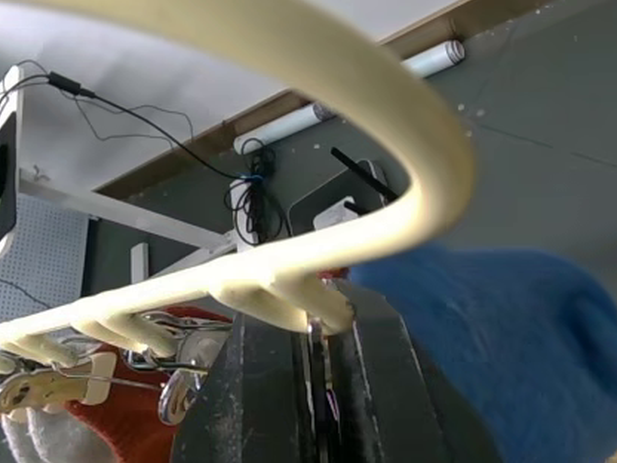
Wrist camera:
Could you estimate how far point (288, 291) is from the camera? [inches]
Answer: Close to 2.7 inches.
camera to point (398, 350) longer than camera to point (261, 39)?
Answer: Yep
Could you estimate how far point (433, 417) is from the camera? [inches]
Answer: About 2.6 inches.
